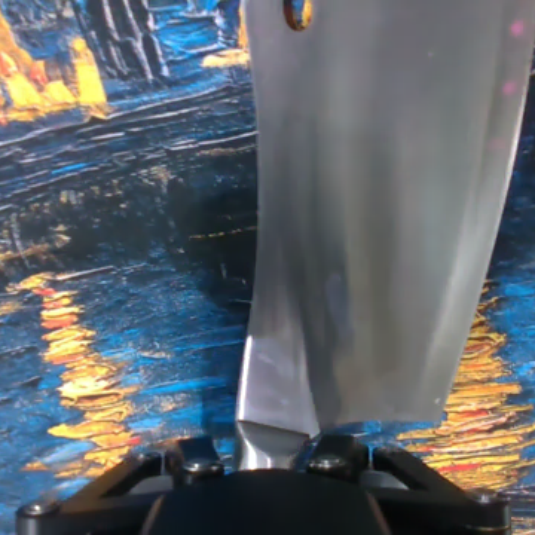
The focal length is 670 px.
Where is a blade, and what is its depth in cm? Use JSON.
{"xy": [390, 86], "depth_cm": 20.2}
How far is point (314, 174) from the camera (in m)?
0.21
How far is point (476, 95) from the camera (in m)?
0.21
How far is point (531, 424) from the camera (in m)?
0.28
